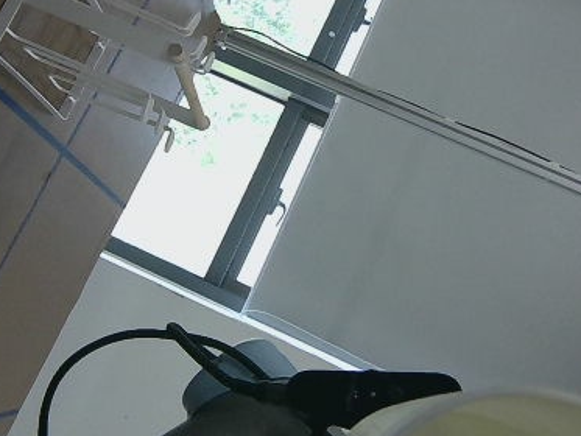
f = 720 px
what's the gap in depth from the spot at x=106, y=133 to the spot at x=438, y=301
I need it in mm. 1437 millimetres
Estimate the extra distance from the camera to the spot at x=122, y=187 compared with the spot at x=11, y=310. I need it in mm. 243 millimetres
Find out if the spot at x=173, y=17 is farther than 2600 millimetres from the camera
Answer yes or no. no
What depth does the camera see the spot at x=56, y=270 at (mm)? 1147 millimetres
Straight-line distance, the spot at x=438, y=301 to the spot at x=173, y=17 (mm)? 1662 millimetres
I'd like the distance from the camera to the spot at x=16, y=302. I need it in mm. 1039 millimetres
